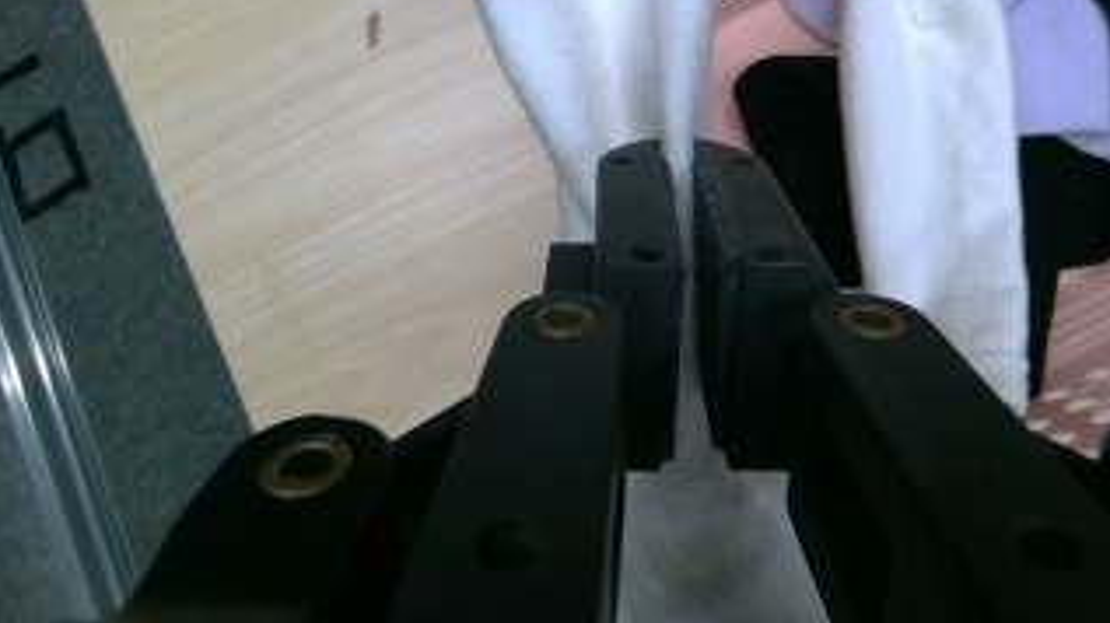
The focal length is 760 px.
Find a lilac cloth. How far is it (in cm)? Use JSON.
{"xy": [1083, 89], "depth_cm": 25.6}
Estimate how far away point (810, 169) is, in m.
0.262
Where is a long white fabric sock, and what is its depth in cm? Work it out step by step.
Location: (926, 47)
Endpoints: (849, 175), (1016, 159)
Size in pixels = √((1016 - 849)² + (175 - 159)²) = 168 px
Actual size ≈ 5.0 cm
Depth = focal length × actual size / size in pixels = 760 × 5.0 / 168 = 22.6 cm
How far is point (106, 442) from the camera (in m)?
0.976
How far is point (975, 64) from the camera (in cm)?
24.1
